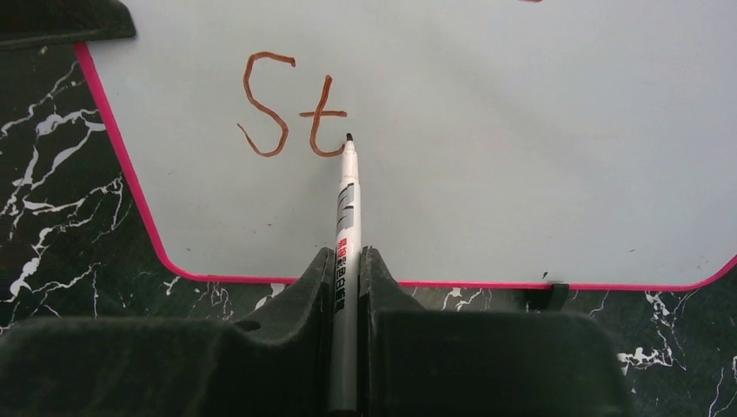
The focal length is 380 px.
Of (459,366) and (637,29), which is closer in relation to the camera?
(459,366)

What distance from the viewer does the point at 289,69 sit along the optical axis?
177mm

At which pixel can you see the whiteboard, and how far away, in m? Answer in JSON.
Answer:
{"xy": [521, 130], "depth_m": 0.202}

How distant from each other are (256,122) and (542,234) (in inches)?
7.63

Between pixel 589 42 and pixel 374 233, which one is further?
pixel 374 233

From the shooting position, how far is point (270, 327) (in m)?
0.072

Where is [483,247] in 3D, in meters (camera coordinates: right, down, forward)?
(0.079, 0.024, 0.259)

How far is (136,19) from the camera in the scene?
0.161 m

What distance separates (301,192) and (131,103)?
9.6 cm

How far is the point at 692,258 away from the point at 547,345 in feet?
1.083

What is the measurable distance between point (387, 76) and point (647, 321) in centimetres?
31.4

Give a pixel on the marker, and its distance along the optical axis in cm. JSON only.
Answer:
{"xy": [347, 200], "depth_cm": 15.9}

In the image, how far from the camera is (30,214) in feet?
0.920

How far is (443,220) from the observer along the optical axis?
24.1 cm

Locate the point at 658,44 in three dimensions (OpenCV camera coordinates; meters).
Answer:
(0.137, -0.079, 0.176)

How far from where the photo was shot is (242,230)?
9.53 inches

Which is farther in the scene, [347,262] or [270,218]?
[270,218]

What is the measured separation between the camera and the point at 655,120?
0.202 meters

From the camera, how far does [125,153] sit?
20.2 cm
